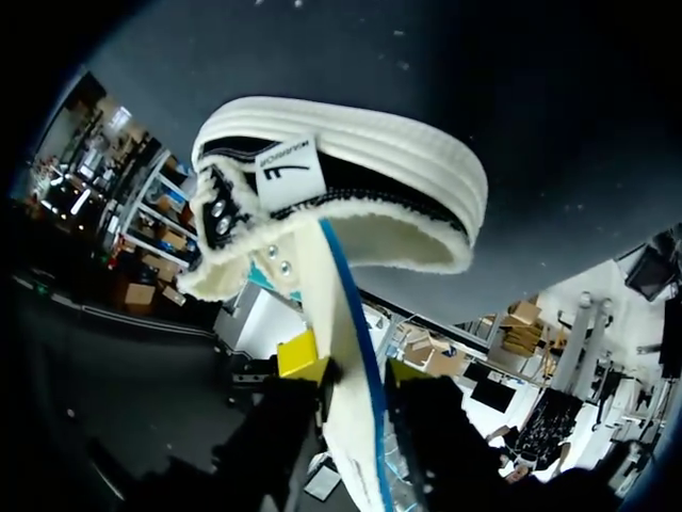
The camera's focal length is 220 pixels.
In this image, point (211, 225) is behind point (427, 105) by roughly 1.3 inches.
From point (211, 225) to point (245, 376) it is 5.7 inches.
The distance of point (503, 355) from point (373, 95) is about 135.4 inches.
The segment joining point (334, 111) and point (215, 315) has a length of 196.8 inches.
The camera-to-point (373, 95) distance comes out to 3.2 inches.
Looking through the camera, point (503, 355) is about 98.7 inches away.
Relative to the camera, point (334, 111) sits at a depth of 3.8 inches.
